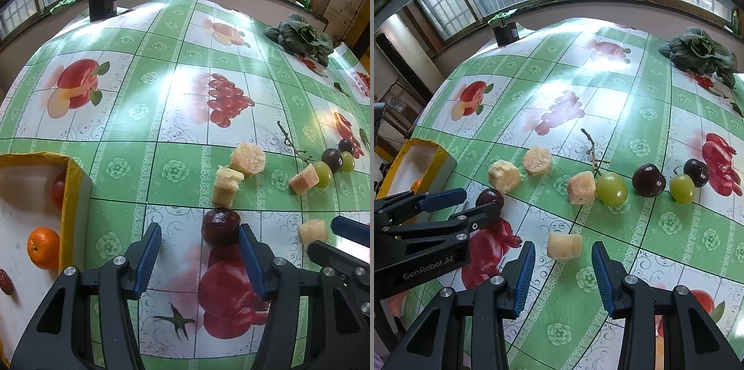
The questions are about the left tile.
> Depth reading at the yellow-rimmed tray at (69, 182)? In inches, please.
4.0 inches
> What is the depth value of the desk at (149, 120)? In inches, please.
6.6 inches
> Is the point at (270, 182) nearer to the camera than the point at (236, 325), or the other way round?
the point at (236, 325)
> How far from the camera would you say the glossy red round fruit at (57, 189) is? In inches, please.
4.4 inches
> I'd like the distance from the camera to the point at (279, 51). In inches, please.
9.7 inches
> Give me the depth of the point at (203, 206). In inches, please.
5.5 inches
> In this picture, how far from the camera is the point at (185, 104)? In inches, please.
6.8 inches
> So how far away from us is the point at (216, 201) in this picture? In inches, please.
4.8 inches
